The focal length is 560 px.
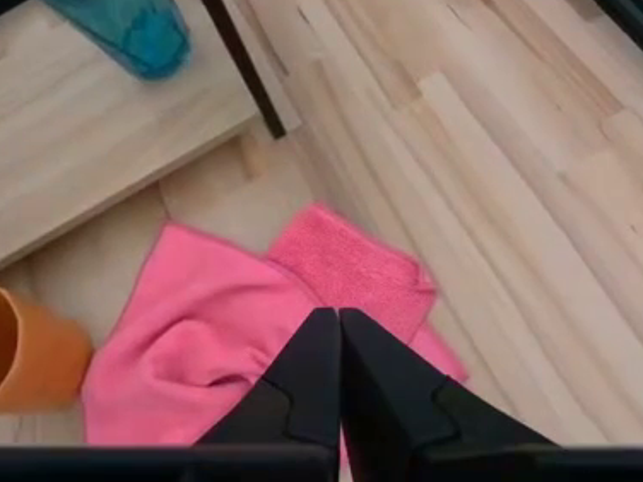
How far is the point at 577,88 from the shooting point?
434 millimetres

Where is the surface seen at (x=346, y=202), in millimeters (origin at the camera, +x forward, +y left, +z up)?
(437, -19, 30)

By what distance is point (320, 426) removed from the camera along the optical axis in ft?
0.202

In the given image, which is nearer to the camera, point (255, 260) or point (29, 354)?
point (29, 354)

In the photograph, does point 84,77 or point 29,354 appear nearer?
point 29,354

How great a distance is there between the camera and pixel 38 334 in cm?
36.2

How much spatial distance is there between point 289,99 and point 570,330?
284 millimetres

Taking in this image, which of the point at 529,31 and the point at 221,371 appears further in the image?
the point at 529,31

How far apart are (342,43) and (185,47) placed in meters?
0.137

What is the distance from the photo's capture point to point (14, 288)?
1.530 ft

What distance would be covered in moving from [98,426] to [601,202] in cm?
40.4

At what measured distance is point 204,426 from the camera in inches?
15.16

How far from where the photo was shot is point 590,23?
1.475 feet

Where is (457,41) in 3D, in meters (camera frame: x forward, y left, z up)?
(0.467, -0.113, 0.167)

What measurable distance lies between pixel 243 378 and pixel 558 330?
218 millimetres

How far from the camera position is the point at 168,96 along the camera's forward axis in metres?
0.446

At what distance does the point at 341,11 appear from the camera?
498mm

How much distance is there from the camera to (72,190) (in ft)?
1.427

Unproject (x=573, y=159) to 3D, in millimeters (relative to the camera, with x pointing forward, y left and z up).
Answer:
(416, -185, 60)

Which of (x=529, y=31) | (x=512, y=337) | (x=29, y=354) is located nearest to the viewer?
(x=29, y=354)

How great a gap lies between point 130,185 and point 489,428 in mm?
407

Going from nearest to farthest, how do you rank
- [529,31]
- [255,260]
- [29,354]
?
[29,354]
[255,260]
[529,31]

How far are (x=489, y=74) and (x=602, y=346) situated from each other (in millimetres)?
224
